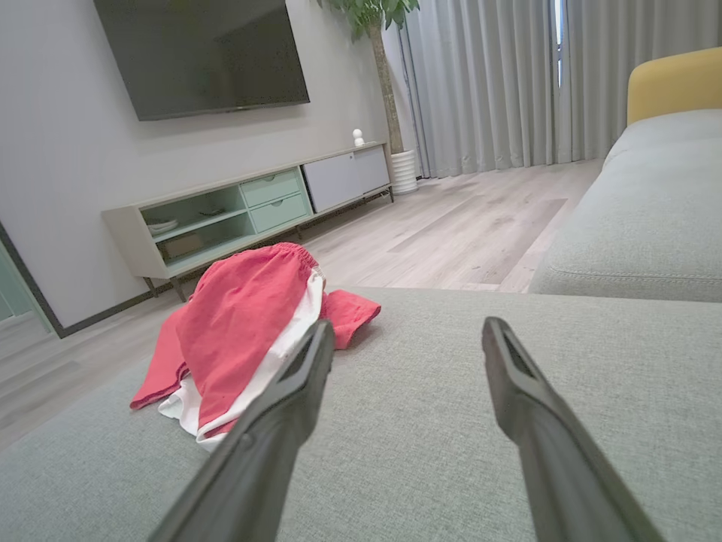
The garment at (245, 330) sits 1.2 ft from the camera.
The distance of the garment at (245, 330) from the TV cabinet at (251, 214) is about 6.4 ft.
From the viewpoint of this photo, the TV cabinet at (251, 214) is 7.2 ft away.
